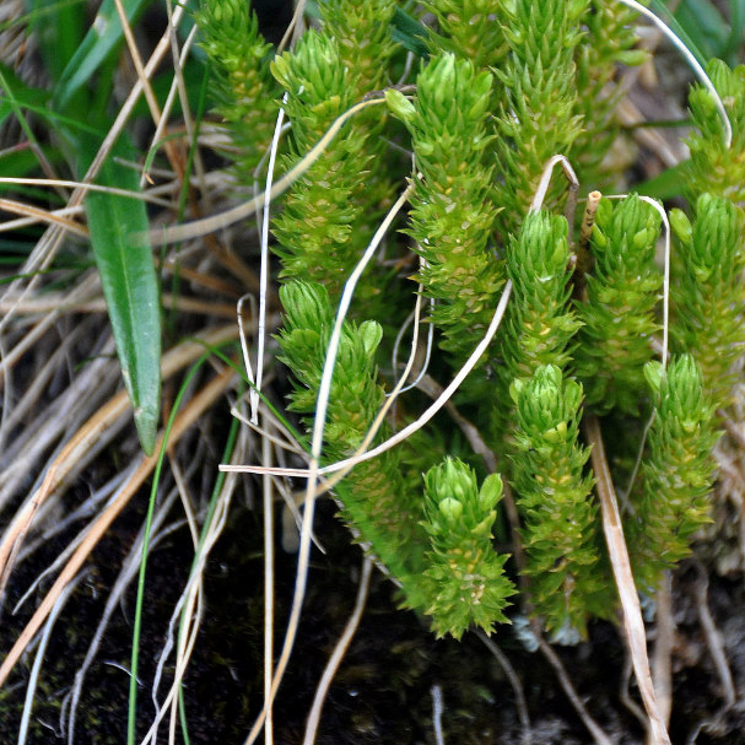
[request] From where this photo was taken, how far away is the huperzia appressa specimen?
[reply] 19.2 centimeters.
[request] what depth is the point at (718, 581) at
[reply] 20.0 centimeters.
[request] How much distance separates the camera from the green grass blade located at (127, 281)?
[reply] 19.6 centimeters.
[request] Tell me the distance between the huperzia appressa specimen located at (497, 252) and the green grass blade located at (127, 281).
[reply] 4.8 centimeters.
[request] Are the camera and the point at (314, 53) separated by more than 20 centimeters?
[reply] No.
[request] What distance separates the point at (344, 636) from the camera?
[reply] 19.1 centimeters.
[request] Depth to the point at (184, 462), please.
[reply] 21.0 centimeters.
